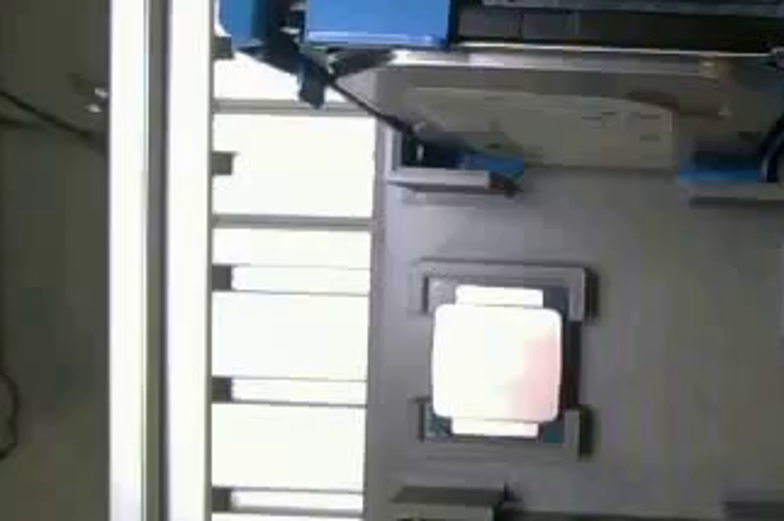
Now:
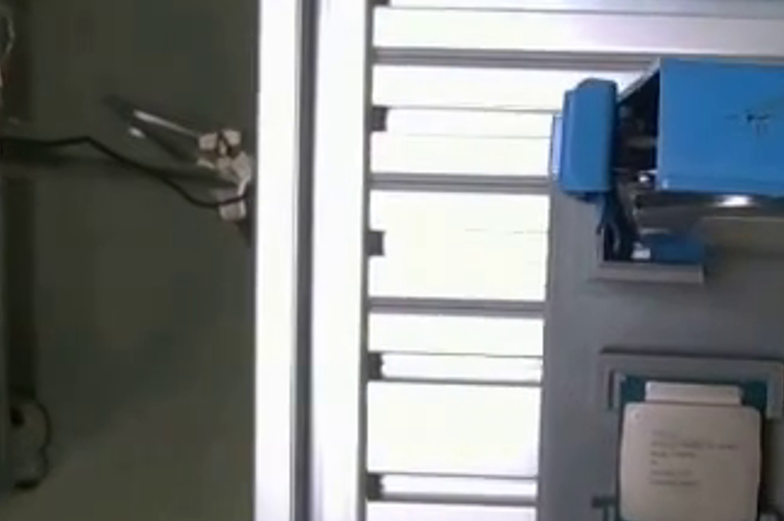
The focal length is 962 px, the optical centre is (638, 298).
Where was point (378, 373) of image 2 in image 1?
[228, 285]
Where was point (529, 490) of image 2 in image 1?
[362, 392]
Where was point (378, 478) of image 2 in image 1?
[227, 382]
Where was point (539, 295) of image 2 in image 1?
[368, 211]
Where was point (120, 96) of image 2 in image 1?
[77, 73]
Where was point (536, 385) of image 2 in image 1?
[368, 295]
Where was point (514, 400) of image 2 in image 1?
[348, 308]
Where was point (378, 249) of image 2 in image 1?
[226, 169]
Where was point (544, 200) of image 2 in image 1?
[373, 123]
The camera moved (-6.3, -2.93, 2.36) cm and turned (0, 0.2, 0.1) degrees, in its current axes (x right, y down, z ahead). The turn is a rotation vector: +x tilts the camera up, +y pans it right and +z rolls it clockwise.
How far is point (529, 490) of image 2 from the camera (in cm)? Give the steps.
Same point in image 1: (362, 392)
Lens distortion: small
Without the rotation = (362, 392) rotated by (0, -0.2, -0.1) degrees = (359, 393)
Shift in x = 359 - 529 = -170 px
Pixels from centre = 359 - 638 = -279 px
Depth = (focal length * move right - pixels from centre * move ahead) / shift = (962 * (-6.3) - (-279) * 2.36) / (-170) = (-6060.6 - (-658.44)) / (-170) = -5402.16 / (-170) = 31.8 cm
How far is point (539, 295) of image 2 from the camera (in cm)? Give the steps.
Same point in image 1: (368, 211)
Lens distortion: small
Without the rotation = (368, 211) rotated by (0, -0.2, -0.1) degrees = (364, 211)
Shift in x = 364 - 539 = -175 px
Pixels from centre = 364 - 638 = -274 px
Depth = (focal length * move right - pixels from centre * move ahead) / shift = (962 * (-6.3) - (-274) * 2.36) / (-175) = (-6060.6 - (-646.64)) / (-175) = -5413.96 / (-175) = 30.9 cm
